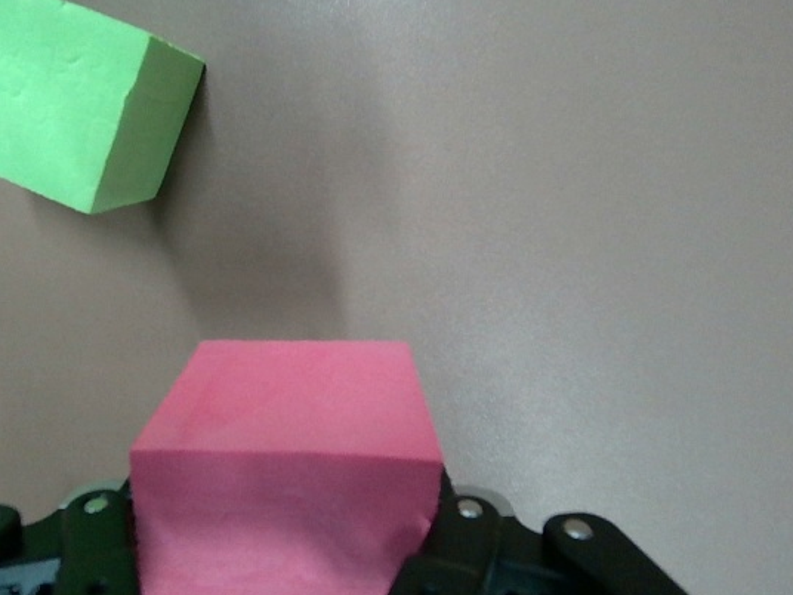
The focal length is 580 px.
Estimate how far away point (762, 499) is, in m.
0.249
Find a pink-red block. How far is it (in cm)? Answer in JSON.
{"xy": [286, 471], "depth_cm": 11.2}
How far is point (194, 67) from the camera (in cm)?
22.0
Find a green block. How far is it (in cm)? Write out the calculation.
Location: (56, 93)
Edges: (21, 187), (91, 11)
Span in pixels = √((91 − 21)² + (187 − 11)²) = 189 px
Actual span ≈ 5.9 cm
Depth = focal length × actual span ÷ span in pixels = 580 × 5.9 ÷ 189 = 18.1 cm
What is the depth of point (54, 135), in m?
0.178
